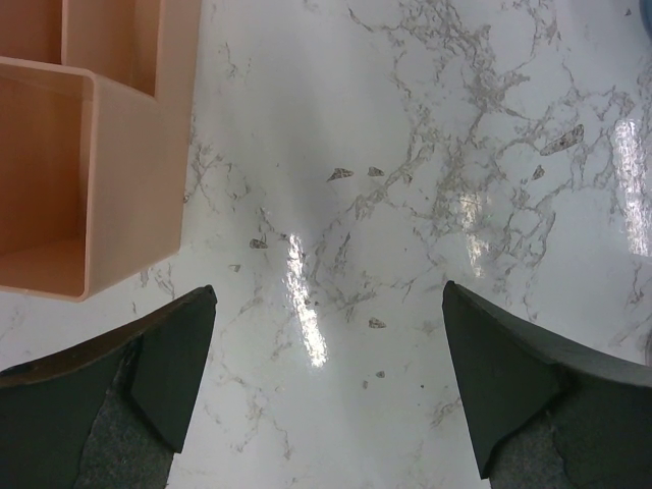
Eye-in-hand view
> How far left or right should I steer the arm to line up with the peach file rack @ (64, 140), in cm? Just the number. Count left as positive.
+14.2
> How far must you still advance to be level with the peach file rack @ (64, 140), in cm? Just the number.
9.9
